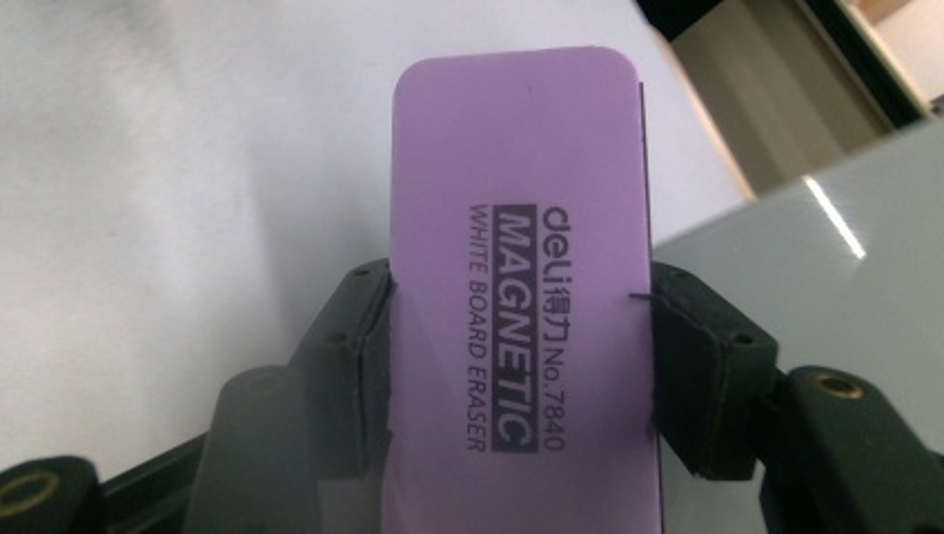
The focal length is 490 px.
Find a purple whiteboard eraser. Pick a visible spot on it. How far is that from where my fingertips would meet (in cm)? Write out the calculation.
Where the fingertips would meet: pixel (509, 294), depth: about 11.2 cm
Purple whiteboard eraser: pixel (522, 457), depth: about 7.5 cm
Ahead = object depth - fingertip depth = 7.5 - 11.2 = -3.7 cm
Right of the fingertips: about -0.1 cm
Down from the fingertips: about 2.3 cm
Total distance = sqrt(ahead^2 + right^2 + down^2) = sqrt((-3.7)^2 + (-0.1)^2 + 2.3^2) = 4.4 cm
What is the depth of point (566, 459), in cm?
7.5
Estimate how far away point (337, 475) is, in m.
0.069
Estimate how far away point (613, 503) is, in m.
0.074
